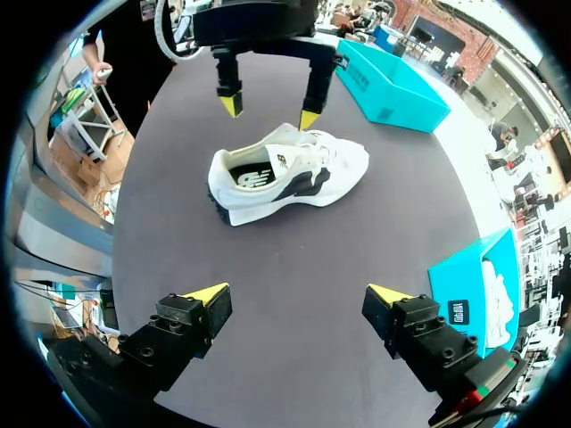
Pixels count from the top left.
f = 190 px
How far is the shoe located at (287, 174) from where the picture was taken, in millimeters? roughly 232 mm
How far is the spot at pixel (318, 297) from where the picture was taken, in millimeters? roughly 278 mm
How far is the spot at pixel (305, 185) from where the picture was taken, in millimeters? roughly 268 mm
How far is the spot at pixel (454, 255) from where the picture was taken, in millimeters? roughly 336 mm
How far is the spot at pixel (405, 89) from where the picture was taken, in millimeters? roughly 332 mm
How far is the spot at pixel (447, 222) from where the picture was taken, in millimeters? roughly 381 mm
